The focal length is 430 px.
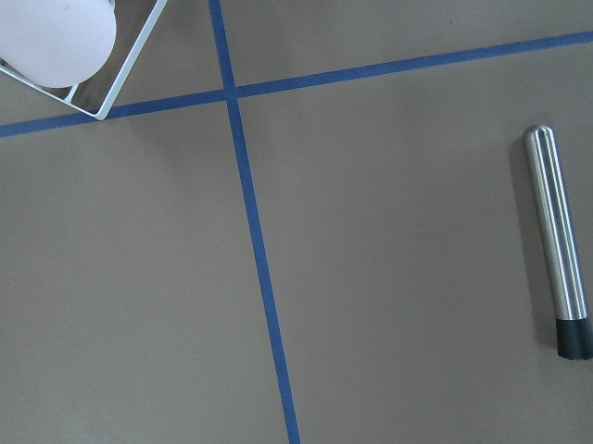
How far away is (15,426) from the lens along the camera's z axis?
0.368 meters

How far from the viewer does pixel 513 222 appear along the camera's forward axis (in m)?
0.394

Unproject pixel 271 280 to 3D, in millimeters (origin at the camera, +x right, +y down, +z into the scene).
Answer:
(-23, 50, 381)

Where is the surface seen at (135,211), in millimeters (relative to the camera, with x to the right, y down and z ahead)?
(-139, -11, 372)

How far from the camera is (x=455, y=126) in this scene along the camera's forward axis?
389 millimetres

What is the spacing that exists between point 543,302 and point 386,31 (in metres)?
0.285

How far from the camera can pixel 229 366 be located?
379 mm

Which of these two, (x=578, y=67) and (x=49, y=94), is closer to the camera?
(x=49, y=94)

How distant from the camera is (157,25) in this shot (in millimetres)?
371

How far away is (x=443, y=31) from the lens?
387 millimetres

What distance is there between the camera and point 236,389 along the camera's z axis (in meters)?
0.380

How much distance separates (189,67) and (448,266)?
29.0 cm

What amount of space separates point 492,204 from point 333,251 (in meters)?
0.152

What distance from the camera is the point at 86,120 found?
368mm

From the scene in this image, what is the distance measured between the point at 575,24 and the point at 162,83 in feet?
1.246

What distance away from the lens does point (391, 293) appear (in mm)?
388

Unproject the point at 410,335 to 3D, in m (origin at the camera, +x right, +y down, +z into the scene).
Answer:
(0.103, 0.100, 0.390)

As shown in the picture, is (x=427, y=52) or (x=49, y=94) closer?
(x=49, y=94)

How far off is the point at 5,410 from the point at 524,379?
462mm

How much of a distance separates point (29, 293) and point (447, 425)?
388 millimetres
